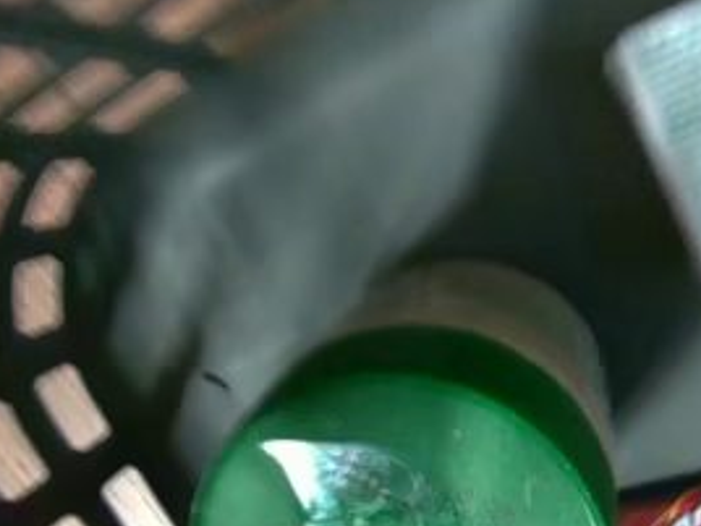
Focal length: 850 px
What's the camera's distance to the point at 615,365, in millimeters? Depth: 191 mm.
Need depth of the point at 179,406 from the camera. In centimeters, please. Its depth is about 21.9 cm.
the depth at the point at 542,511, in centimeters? I'd estimate 11.4 cm.
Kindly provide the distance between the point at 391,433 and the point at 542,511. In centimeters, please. Best guess: 2.4 cm.
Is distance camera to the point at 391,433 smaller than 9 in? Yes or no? yes
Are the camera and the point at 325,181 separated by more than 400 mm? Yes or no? no
